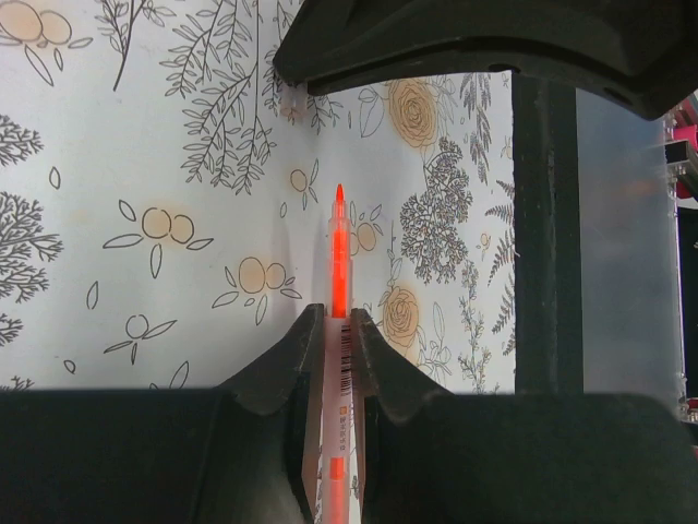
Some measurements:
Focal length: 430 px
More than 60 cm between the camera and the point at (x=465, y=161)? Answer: No.
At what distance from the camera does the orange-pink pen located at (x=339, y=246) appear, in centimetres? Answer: Its depth is about 14.7 cm.
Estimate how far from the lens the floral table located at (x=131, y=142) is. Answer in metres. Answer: It's about 0.127 m away.
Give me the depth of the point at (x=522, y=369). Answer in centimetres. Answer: Looks like 28.7 cm.
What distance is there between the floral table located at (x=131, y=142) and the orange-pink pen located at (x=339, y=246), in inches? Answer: 2.8 in or so.
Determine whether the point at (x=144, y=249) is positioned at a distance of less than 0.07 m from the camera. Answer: No.
